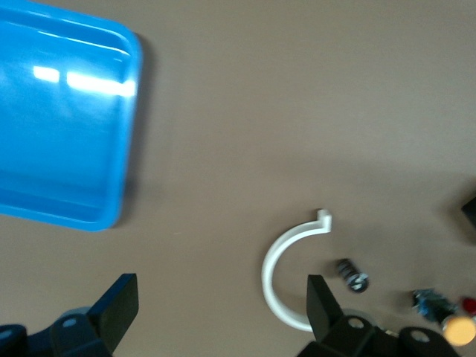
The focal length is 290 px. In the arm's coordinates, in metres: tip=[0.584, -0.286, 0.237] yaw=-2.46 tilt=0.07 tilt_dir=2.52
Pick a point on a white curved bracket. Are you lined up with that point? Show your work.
White curved bracket: pixel (293, 319)
Going straight down, the gripper lands at: (229, 199)
Gap right in the picture: about 0.088 m
Gap up in the picture: about -0.178 m
Picture right, in the arm's axes = (cos(yaw), sin(yaw)) = (cos(-2.46), sin(-2.46)) = (-0.777, -0.630)
Picture up, in the arm's axes = (-sin(yaw), cos(yaw)) = (0.630, -0.777)
Move = gap right * picture right + gap up * picture up = 0.088 * (-0.777, -0.630) + (-0.178) * (0.630, -0.777) = (-0.181, 0.083) m
Goal = tip + move = (0.584, -0.286) + (-0.181, 0.083) = (0.403, -0.203) m
Length of the move = sqrt((-0.181)^2 + 0.083^2) = 0.199 m
Lined up (within 0.02 m)? 0.199 >= 0.02, so no
